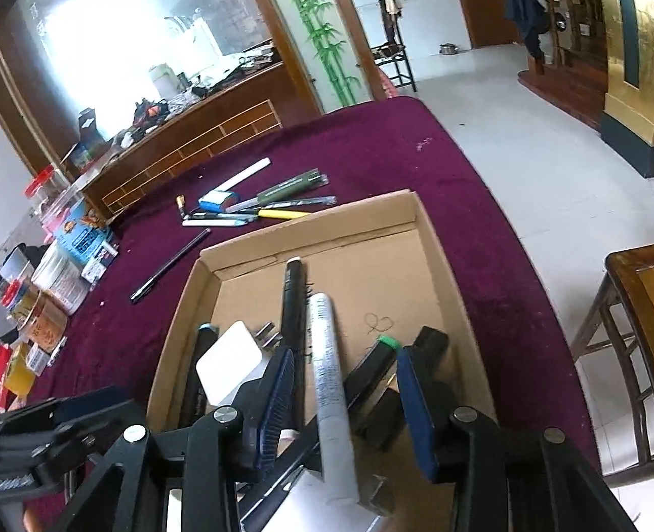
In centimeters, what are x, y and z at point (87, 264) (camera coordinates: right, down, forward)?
(-45.5, -0.8, 46.1)

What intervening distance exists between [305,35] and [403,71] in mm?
2505

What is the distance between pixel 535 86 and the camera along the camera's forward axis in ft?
6.236

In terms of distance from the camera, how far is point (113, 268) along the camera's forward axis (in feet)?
1.509

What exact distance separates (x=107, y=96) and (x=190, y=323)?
1.485m

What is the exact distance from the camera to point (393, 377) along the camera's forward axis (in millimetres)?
173

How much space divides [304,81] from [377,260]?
3.290 ft

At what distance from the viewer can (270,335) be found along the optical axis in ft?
0.747

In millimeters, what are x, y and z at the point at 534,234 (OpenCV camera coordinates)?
(847, -138, 1068)

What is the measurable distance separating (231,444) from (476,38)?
511.3 centimetres

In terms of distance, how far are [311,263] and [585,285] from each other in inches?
43.26

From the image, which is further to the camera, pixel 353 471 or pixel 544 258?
pixel 544 258

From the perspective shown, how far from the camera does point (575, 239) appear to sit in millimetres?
968

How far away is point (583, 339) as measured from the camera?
0.560 metres

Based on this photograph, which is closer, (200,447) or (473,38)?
(200,447)

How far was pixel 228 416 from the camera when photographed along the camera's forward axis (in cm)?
7.5

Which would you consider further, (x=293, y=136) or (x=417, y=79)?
(x=417, y=79)

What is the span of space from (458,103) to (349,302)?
254.9cm

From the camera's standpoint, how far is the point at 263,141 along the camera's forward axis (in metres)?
0.520

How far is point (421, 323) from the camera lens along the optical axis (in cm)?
19.4

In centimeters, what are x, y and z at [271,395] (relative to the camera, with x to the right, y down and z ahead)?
(-1.7, 3.9, 8.7)

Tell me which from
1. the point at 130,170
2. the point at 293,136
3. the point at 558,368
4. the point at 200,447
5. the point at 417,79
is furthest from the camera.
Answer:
the point at 417,79

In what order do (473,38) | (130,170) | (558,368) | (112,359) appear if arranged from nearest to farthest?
(558,368), (112,359), (130,170), (473,38)
